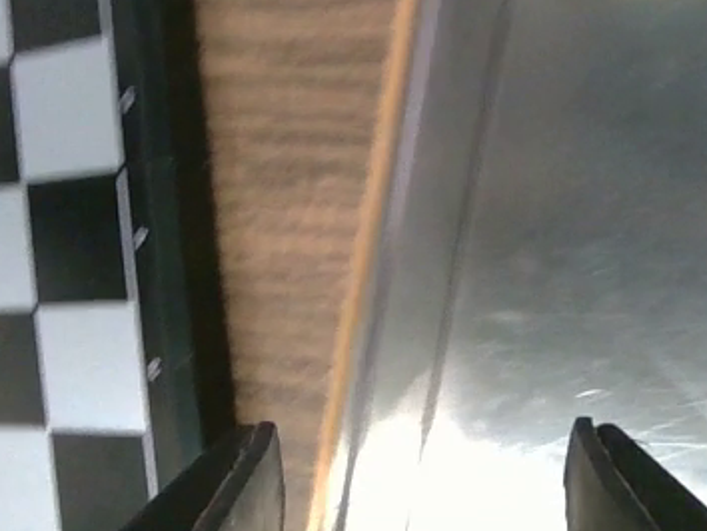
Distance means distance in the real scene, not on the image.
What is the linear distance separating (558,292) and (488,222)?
2.1 centimetres

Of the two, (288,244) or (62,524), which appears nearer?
(288,244)

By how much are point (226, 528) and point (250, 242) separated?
0.126 meters

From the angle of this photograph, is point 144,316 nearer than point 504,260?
No

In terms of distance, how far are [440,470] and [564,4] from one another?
10.6cm

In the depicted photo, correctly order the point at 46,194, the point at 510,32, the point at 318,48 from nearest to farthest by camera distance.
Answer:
1. the point at 510,32
2. the point at 318,48
3. the point at 46,194

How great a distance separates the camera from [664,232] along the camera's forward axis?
15.1 centimetres

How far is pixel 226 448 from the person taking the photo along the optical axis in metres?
0.086

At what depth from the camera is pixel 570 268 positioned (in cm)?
16.1

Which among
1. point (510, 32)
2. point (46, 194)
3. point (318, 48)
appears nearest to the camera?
point (510, 32)

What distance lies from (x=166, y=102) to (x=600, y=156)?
3.97 inches

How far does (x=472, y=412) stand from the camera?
0.575ft

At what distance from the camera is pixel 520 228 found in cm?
16.5

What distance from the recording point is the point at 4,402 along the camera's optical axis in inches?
8.54

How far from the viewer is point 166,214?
188 millimetres

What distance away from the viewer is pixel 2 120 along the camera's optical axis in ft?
0.677

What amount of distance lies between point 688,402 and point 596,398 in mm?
18

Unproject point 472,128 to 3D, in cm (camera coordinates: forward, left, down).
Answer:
(16.6, -2.6, -3.0)

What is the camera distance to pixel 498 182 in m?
0.166

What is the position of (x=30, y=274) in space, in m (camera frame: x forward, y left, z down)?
(0.208, 0.083, 0.002)

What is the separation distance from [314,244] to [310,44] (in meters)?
0.047

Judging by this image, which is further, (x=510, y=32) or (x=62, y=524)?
(x=62, y=524)

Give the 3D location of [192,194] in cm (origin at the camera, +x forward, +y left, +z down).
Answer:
(19.2, 3.9, -1.8)
